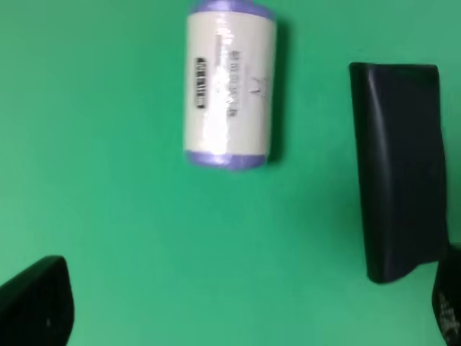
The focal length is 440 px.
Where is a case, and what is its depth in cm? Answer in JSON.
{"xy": [399, 165], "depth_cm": 30.9}
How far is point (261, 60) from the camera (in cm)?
28.8
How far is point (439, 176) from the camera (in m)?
0.322
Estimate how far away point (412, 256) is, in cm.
32.3
